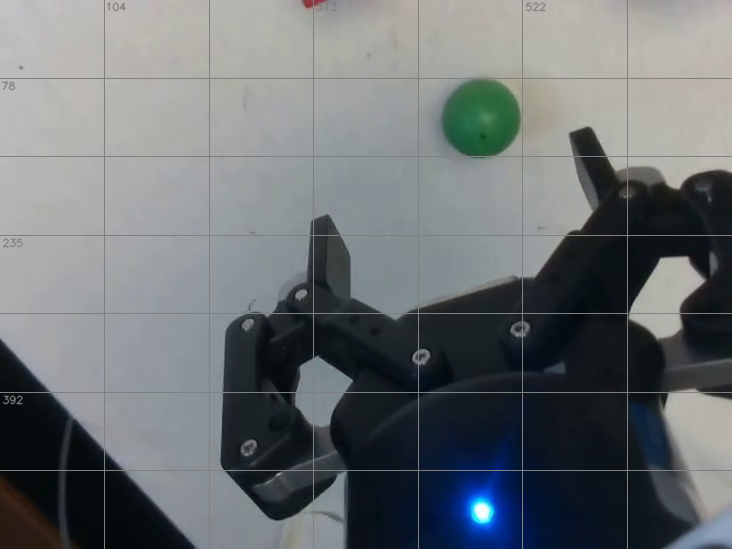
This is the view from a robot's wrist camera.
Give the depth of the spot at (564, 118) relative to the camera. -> 41.9 cm.
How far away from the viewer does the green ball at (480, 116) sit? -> 38.3 cm.
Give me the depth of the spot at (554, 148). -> 43.2 cm.
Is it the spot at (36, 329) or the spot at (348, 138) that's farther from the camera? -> The spot at (36, 329).
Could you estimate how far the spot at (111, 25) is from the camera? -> 40.8 cm.
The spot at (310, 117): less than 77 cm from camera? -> Yes.
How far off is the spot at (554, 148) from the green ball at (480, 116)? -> 7.2 cm.
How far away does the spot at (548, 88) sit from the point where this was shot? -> 40.8 cm.
